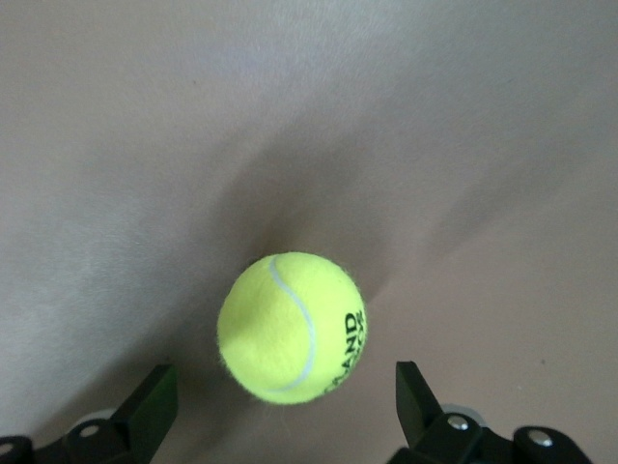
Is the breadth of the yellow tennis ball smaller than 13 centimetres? yes
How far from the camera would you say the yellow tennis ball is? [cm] 14.8
